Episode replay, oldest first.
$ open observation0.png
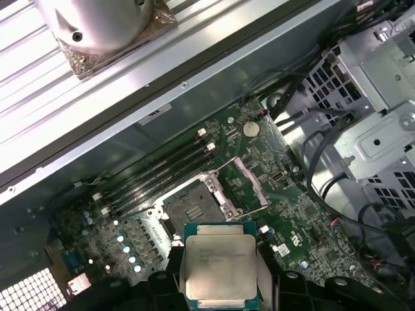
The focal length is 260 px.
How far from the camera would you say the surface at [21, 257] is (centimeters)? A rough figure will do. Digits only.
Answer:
24
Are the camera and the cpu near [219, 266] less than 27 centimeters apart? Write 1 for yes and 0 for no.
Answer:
1
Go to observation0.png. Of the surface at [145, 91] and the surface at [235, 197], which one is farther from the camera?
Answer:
surface at [235, 197]
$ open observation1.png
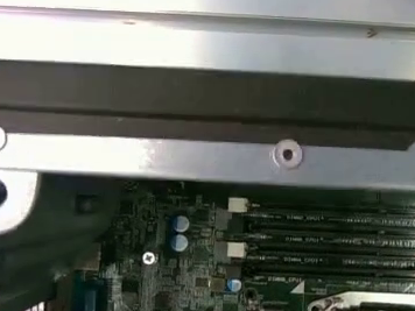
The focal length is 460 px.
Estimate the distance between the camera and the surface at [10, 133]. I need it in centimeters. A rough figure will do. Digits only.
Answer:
8
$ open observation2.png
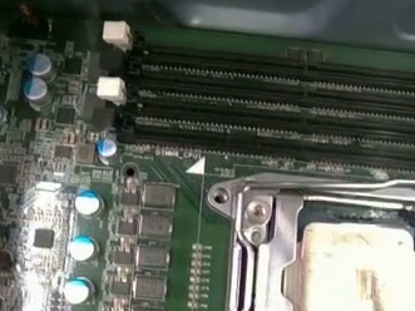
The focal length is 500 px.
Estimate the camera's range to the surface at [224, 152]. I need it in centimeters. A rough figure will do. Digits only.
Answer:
18
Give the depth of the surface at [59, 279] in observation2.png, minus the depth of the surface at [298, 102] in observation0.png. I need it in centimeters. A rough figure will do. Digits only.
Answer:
-18
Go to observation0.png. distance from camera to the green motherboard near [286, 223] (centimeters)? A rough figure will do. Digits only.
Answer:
31
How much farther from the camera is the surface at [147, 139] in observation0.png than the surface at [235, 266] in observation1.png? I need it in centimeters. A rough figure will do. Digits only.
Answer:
6
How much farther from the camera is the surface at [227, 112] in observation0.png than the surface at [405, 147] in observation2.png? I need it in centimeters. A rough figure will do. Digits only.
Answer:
14
